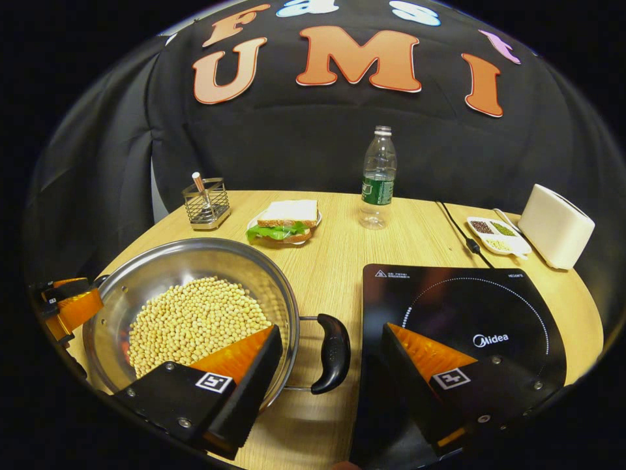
In this photo, of point (327, 111) and point (428, 235), the more distant one is point (327, 111).
As the crow flies, point (428, 235) to point (327, 111) is forty-eight centimetres.
For point (473, 313) versus point (342, 210), closer to the camera is point (473, 313).
The estimated depth of point (436, 184) from the camera is fifty-nine centimetres.
distance from point (330, 372) to point (241, 129) is roughly seventy-five centimetres
From where the picture was taken, point (241, 129) is about sixty centimetres away.
